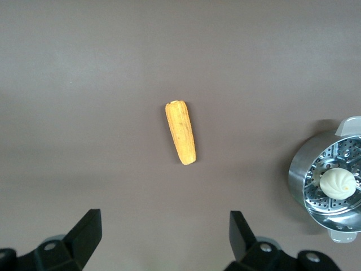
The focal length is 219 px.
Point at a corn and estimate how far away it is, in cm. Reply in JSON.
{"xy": [181, 131], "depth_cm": 51.2}
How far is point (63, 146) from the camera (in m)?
0.566
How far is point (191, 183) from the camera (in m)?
0.582
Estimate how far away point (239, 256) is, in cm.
12.4
